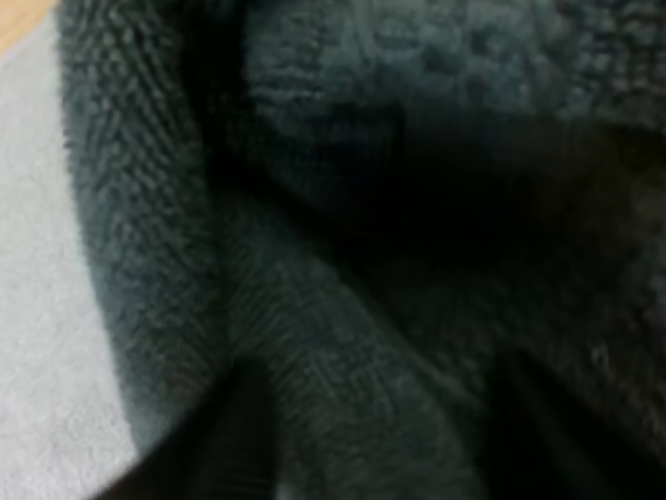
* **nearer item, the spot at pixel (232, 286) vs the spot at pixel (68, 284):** spot at pixel (232, 286)
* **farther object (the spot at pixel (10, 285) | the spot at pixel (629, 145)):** spot at pixel (10, 285)
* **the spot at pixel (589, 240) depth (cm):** 17.1
